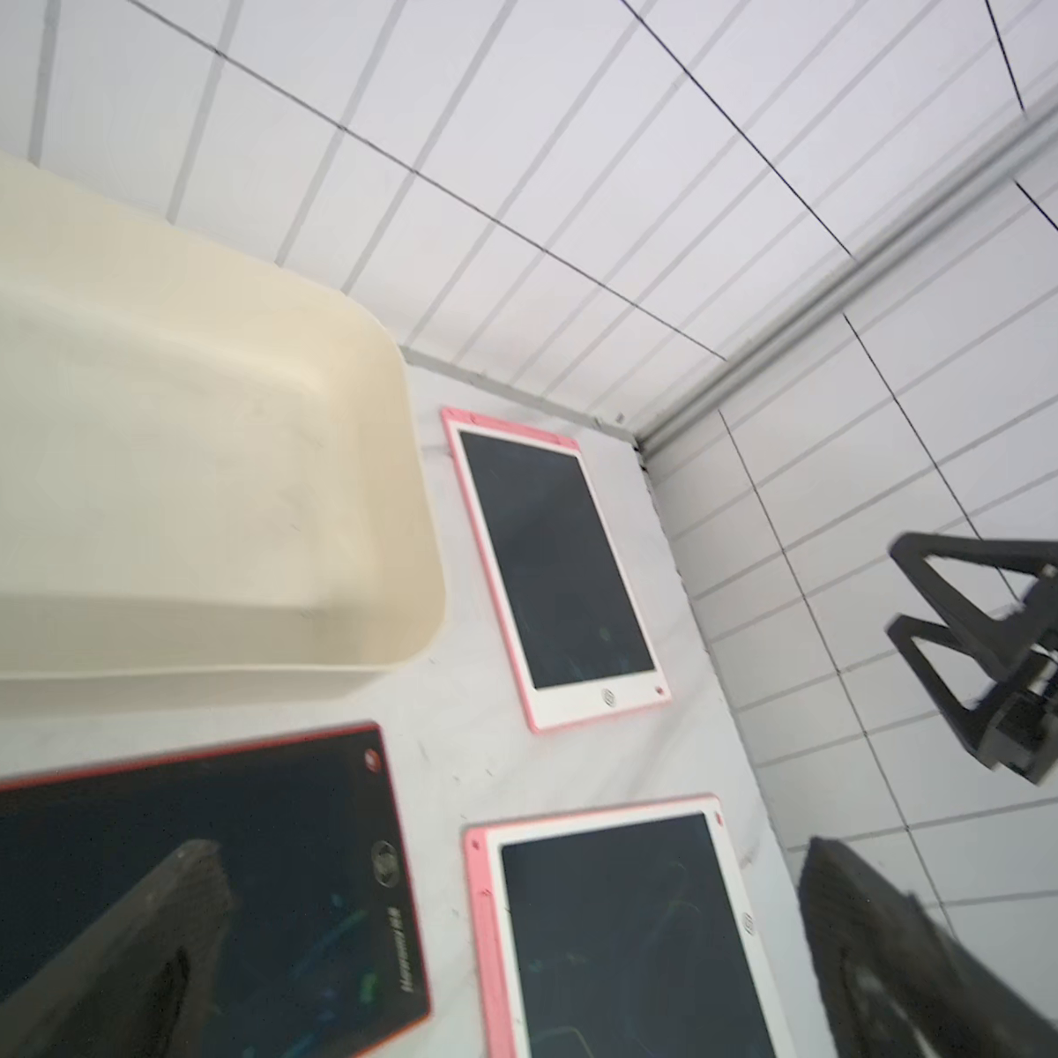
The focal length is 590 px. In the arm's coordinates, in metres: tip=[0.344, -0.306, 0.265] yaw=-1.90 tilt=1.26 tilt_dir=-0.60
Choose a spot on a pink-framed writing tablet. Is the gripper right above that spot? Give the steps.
Pink-framed writing tablet: pixel (578, 644)
Where the gripper would land: (122, 978)
Offset right in the image ~ 0.281 m
Offset up in the image ~ 0.233 m
Image right, in the arm's axes = (cos(yaw), sin(yaw)) = (cos(-1.90), sin(-1.90)) = (-0.323, -0.946)
Image up, in the arm's axes = (-sin(yaw), cos(yaw)) = (0.946, -0.323)
Move = offset right * image right + offset up * image up = 0.281 * (-0.323, -0.946) + 0.233 * (0.946, -0.323) = (0.130, -0.341) m
New position = tip + move = (0.344, -0.306) + (0.130, -0.341) = (0.474, -0.647) m
Distance to move = sqrt(0.130**2 + (-0.341)**2) = 0.365 m
Lined up (within 0.02 m)? 0.365 >= 0.02, so no
